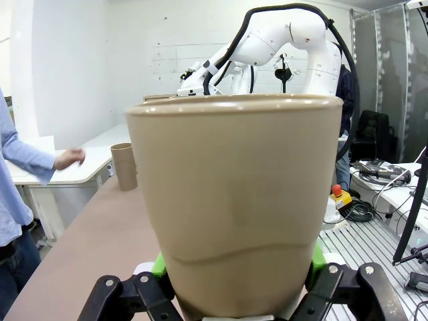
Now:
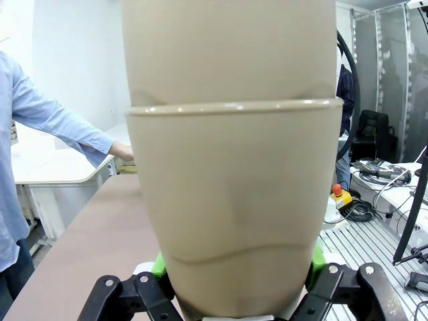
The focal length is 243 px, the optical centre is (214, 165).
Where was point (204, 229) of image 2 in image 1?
[201, 228]
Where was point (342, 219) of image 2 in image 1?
[342, 219]
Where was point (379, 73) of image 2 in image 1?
[379, 73]
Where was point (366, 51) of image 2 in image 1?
[366, 51]
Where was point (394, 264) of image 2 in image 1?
[394, 264]
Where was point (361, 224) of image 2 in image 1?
[361, 224]
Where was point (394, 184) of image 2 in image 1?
[394, 184]
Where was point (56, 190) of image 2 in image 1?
[56, 191]
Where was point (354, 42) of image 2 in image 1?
[353, 42]
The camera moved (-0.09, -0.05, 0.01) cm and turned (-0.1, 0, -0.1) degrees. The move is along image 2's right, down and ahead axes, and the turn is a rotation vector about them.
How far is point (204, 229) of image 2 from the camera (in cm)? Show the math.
In image 1: (201, 228)
Lens distortion: small
Without the rotation = (201, 228) rotated by (0.1, 0, 0.1) degrees = (201, 228)
Disparity in x = 201 − 204 = -3 px, too small to triangulate
Depth by eye ≈ 7.6 cm
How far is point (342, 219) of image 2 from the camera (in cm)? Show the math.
In image 1: (342, 219)
Lens distortion: too large to triangulate
Depth by eye ≈ 82.1 cm
